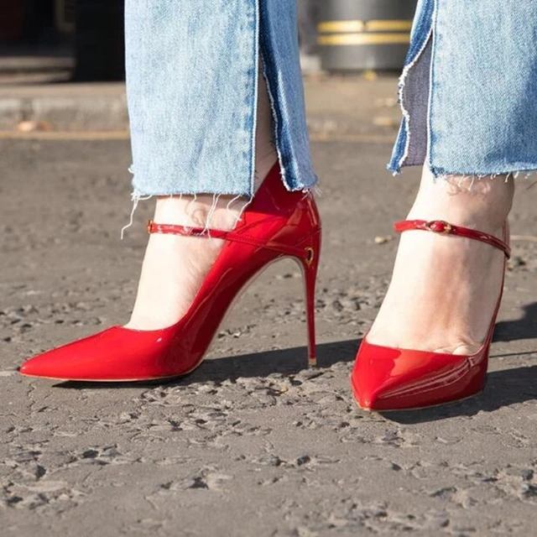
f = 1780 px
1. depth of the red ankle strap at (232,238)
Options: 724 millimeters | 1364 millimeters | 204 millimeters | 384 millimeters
1364 millimeters
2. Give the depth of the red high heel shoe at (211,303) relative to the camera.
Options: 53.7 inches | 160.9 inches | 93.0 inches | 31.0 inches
53.7 inches
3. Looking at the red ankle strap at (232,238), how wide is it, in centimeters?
0.7 centimeters
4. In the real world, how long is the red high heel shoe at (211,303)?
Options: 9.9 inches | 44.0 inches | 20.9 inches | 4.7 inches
9.9 inches
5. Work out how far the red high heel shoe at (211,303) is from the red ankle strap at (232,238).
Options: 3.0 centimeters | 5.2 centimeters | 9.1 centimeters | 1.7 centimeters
5.2 centimeters
